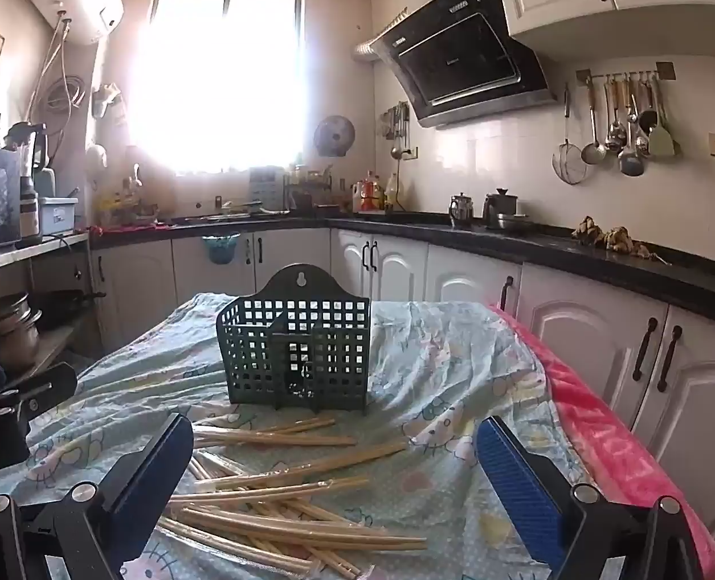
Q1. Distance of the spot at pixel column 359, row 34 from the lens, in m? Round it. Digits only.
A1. 2.2

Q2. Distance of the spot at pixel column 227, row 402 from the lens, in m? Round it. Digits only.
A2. 0.4

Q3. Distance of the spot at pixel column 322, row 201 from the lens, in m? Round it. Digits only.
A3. 2.2

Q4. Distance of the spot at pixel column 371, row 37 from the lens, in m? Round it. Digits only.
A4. 2.3

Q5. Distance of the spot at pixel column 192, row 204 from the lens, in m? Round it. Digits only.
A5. 2.0

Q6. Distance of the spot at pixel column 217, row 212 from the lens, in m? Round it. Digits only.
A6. 2.1

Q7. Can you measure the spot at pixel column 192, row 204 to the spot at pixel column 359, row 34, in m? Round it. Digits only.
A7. 1.8

